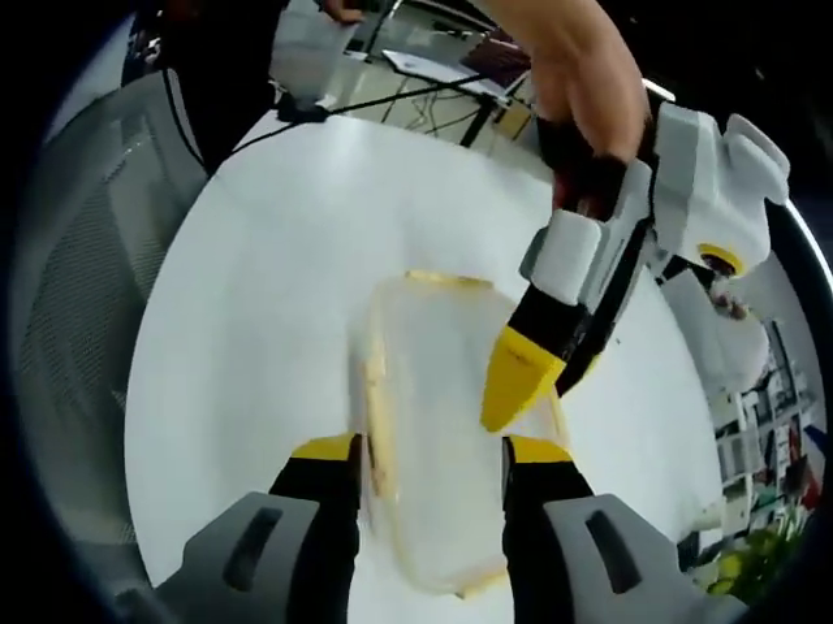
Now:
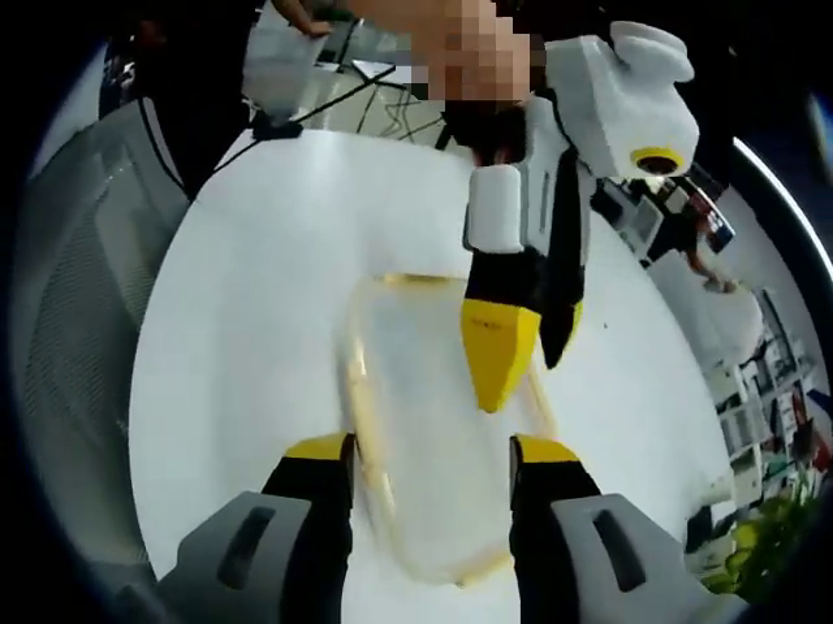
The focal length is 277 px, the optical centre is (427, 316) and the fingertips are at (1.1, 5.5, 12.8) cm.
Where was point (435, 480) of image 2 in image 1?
[443, 488]
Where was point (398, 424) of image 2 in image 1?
[411, 428]
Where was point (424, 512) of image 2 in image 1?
[429, 519]
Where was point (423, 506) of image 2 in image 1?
[428, 512]
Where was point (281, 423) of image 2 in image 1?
[287, 418]
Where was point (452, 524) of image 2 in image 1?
[455, 534]
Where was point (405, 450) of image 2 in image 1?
[416, 455]
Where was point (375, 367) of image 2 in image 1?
[395, 368]
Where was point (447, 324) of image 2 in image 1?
[472, 332]
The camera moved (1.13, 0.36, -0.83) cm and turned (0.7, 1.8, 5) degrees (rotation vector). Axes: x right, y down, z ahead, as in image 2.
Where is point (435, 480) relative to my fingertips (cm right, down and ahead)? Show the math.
Same point in image 1: (443, 488)
Lens distortion: too large to triangulate
Depth by eye: about 17.2 cm
Right of the camera: about 0.5 cm
Down from the camera: about 11.8 cm
From the fingertips = (right, down, depth) - fingertips = (0.5, 11.8, 17.2) - (1.1, 5.5, 12.8) = (-0.6, 6.3, 4.4) cm
Would the fingertips close on that exact spot? no
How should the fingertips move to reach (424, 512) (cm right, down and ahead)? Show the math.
Same point in image 1: (429, 519)
Lens distortion: too large to triangulate
Depth by eye: about 15.5 cm
Right of the camera: about -0.2 cm
Down from the camera: about 13.6 cm
From the fingertips = (right, down, depth) - fingertips = (-0.2, 13.6, 15.5) - (1.1, 5.5, 12.8) = (-1.3, 8.1, 2.7) cm
Would the fingertips close on that exact spot? no
